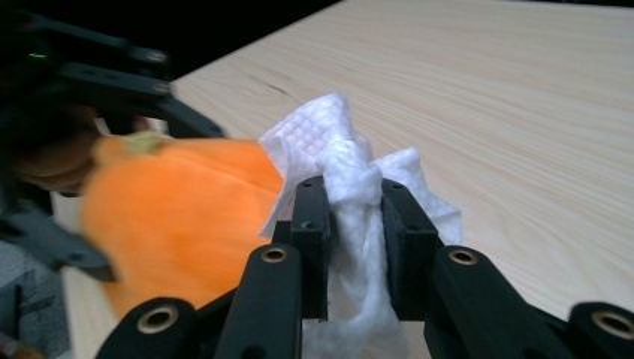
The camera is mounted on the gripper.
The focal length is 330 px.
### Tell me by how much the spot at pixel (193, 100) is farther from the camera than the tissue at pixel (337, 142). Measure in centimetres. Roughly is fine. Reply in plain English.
Around 32 centimeters, I think.

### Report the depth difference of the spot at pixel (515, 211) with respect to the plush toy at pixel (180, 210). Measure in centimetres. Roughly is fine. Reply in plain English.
About 10 centimeters further away.

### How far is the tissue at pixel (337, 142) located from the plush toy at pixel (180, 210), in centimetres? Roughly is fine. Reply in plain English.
Somewhere around 6 centimeters.

